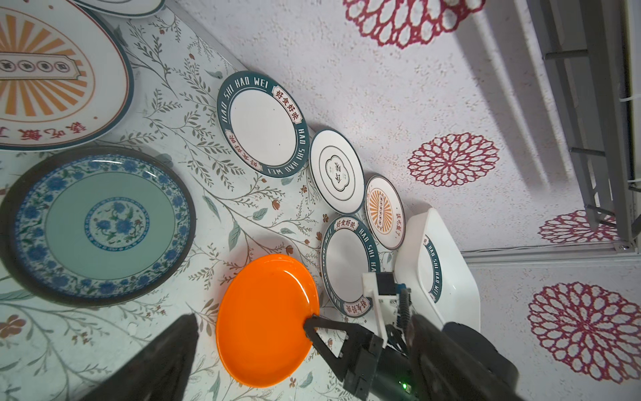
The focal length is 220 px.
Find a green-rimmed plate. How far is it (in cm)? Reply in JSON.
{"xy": [98, 213], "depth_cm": 23.1}
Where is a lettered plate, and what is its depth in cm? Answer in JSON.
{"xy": [263, 126], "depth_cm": 39.6}
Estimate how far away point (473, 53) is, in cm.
32.9
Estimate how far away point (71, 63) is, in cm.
24.8
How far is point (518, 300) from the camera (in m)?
0.671
